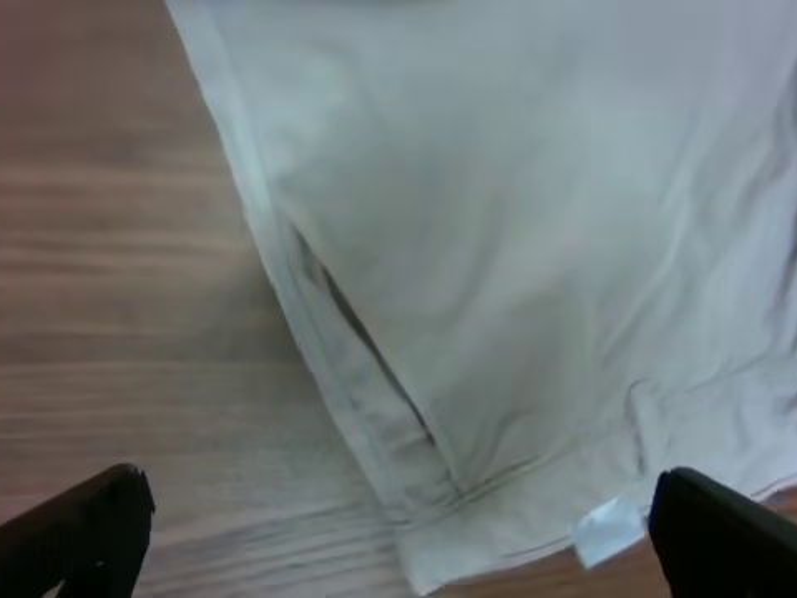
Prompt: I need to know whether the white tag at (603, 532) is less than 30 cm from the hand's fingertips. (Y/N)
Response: Y

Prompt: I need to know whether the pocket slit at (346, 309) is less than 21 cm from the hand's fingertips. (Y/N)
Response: Y

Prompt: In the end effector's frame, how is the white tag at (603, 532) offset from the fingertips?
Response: right: 10.4 cm, then down: 15.5 cm, then forward: 13.0 cm

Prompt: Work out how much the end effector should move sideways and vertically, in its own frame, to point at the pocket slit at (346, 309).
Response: left: 2.5 cm, then down: 3.4 cm

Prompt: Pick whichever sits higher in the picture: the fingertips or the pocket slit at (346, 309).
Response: the pocket slit at (346, 309)

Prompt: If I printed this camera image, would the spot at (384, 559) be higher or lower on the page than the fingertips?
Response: lower

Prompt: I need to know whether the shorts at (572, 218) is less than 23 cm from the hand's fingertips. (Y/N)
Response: Y

